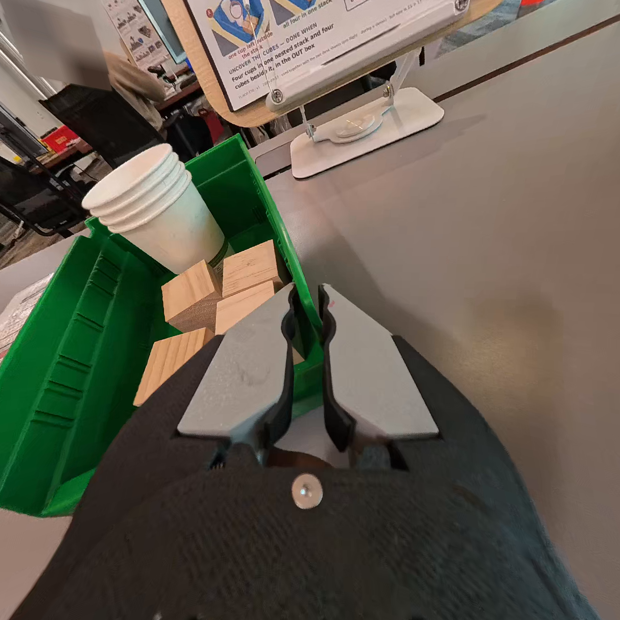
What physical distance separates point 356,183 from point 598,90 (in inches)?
10.26

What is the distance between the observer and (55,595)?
4.1cm

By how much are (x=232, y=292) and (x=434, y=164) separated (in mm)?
276

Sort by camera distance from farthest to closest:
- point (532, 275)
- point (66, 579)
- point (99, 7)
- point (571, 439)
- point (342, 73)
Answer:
point (99, 7)
point (342, 73)
point (532, 275)
point (571, 439)
point (66, 579)

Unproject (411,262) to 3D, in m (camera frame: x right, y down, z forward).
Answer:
(0.092, -0.043, 0.235)

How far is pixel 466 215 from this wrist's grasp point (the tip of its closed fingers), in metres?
0.187

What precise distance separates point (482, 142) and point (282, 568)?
15.59 inches

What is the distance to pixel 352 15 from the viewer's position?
0.258 m

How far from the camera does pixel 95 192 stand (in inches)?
9.20

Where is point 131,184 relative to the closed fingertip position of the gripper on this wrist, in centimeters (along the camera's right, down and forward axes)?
(-14.2, -8.5, 5.4)

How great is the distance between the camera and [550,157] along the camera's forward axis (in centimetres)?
24.7

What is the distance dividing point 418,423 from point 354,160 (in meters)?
0.395

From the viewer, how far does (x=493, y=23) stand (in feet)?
8.068

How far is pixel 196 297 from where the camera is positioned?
22.4cm

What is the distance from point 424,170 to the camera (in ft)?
0.999

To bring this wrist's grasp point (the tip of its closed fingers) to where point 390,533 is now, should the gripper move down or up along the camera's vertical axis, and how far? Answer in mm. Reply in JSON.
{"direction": "down", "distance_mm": 53}

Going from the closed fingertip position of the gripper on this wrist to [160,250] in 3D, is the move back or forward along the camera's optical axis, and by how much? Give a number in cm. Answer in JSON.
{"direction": "forward", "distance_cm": 10.4}

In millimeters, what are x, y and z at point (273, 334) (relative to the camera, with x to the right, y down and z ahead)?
(-13, 9, 95)

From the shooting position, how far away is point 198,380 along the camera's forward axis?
3.04 inches

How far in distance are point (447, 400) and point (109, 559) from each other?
77 mm

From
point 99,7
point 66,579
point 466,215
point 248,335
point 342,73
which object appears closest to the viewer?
point 66,579

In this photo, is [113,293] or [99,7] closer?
[113,293]

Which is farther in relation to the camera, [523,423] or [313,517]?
[523,423]

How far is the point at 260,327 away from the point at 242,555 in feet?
0.217

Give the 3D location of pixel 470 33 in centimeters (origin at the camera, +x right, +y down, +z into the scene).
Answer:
(155.4, -268.6, 252.6)

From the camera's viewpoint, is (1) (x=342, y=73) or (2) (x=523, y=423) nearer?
(2) (x=523, y=423)

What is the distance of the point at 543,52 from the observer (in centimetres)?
35.8
